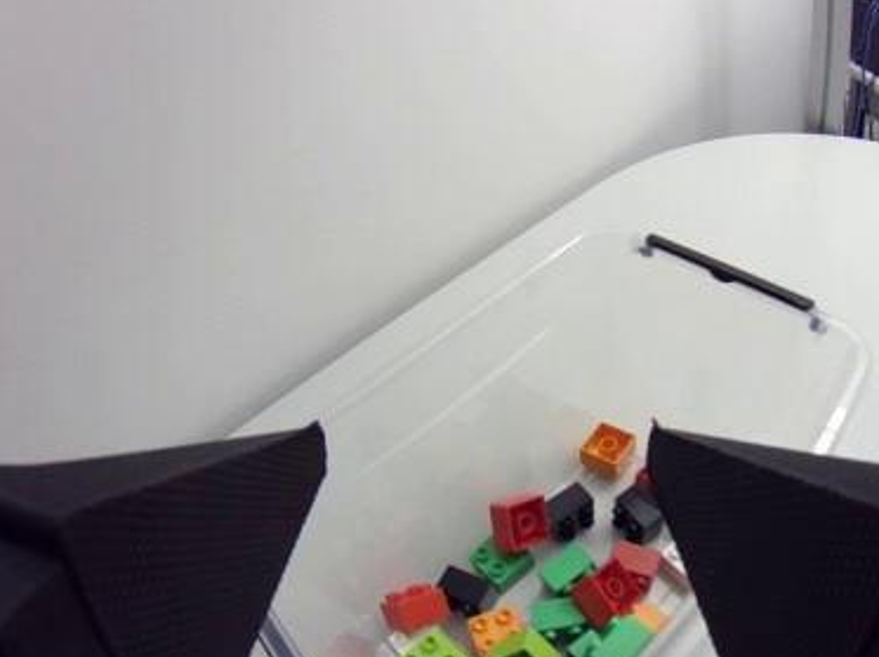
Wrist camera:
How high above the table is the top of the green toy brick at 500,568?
2.8 cm.
